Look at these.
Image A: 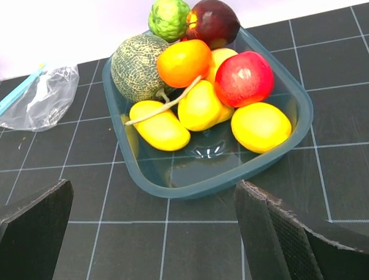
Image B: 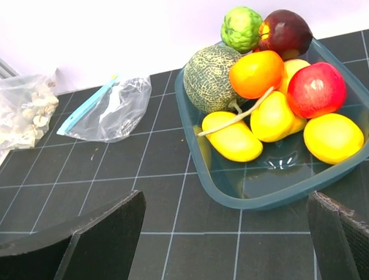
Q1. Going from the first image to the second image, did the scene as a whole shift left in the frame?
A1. no

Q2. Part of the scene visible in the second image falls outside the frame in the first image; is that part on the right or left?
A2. left

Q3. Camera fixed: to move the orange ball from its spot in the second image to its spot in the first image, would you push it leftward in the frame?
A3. yes

